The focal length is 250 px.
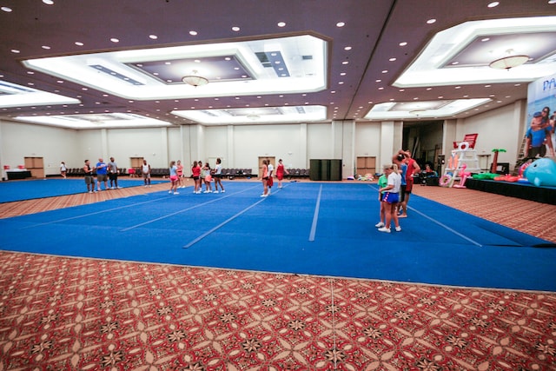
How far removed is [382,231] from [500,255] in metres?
1.94

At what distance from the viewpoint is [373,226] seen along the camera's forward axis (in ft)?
19.3

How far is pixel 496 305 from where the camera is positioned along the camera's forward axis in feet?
8.80

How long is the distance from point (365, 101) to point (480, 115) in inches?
437

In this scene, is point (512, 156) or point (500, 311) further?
point (512, 156)

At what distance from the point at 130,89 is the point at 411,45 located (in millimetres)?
14340

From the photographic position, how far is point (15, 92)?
14.9 metres

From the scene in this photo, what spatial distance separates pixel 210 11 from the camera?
6.19 m

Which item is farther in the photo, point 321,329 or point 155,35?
point 155,35

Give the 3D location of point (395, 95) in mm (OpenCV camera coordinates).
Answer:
(6582, -5052, 13852)

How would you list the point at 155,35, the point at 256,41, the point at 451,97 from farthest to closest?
the point at 451,97 → the point at 256,41 → the point at 155,35

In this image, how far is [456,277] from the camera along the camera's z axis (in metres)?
3.28

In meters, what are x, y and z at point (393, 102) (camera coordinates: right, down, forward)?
(7.75, -5.52, 16.56)

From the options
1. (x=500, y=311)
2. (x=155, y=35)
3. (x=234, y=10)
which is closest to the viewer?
(x=500, y=311)

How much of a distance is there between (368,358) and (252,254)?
247cm

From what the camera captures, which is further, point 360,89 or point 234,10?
point 360,89

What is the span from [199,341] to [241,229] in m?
3.41

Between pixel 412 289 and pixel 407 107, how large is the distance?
18.9 m

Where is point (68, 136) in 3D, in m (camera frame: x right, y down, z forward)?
(-21.93, -5.08, 25.89)

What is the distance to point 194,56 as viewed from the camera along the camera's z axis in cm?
990

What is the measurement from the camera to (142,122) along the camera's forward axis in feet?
77.4

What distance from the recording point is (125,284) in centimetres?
323

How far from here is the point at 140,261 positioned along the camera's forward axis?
390 centimetres
